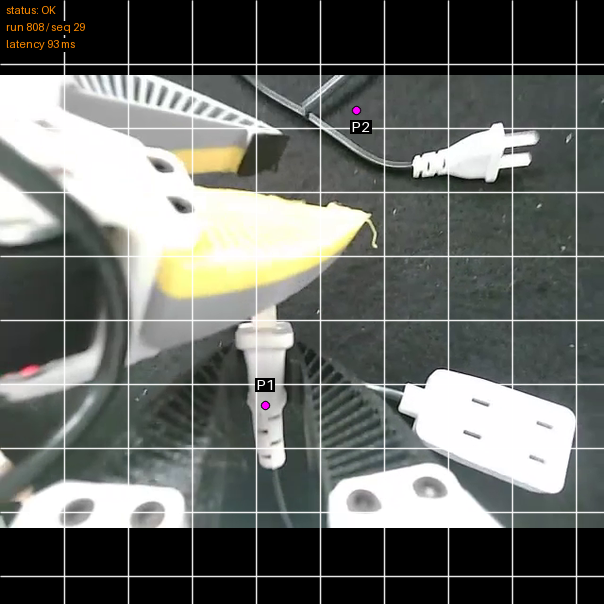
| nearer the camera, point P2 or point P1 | point P1 |
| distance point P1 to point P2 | 0.167 meters |
